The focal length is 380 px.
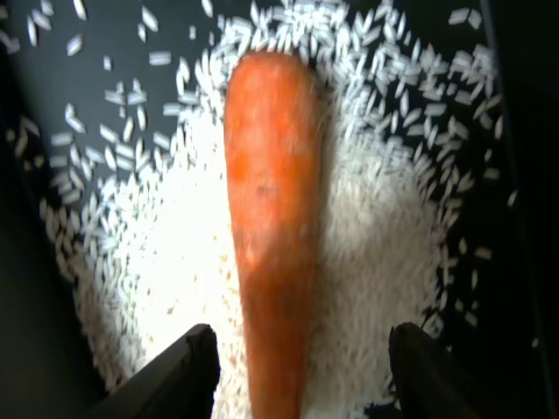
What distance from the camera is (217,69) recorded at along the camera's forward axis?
0.403ft

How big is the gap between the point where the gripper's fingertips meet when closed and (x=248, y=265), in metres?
0.028

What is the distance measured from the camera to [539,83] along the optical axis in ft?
0.401

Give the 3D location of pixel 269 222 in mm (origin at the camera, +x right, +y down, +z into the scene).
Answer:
(-3, 4, 108)

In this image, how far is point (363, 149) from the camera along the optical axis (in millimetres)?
130

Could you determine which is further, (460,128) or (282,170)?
(460,128)

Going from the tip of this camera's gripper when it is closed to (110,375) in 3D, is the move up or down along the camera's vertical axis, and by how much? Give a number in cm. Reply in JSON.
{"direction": "down", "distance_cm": 2.4}

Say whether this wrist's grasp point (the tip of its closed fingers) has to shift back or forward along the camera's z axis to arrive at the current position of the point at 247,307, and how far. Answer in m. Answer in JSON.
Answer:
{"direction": "forward", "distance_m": 0.022}

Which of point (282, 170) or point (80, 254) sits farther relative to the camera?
point (80, 254)

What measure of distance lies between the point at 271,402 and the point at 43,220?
95 mm

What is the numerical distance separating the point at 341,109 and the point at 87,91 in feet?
0.267

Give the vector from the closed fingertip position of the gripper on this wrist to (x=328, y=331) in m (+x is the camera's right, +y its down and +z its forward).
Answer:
(0.014, 0.011, 0.043)

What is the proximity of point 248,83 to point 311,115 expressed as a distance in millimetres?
20

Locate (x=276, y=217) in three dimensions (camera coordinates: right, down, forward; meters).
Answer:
(-0.001, 0.002, 0.107)

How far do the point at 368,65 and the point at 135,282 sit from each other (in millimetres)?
108

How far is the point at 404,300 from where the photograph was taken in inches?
5.49

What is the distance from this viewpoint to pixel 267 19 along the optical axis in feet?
0.399

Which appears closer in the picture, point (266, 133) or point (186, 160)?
point (266, 133)

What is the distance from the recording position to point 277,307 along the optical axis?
11.5cm

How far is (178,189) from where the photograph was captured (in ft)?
0.418

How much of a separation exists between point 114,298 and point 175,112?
66mm

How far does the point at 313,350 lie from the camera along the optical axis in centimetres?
13.9

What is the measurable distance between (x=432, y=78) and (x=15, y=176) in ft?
0.463

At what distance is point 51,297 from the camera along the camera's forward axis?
128mm

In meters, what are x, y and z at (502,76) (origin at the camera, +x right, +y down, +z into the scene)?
(0.080, -0.048, 0.130)
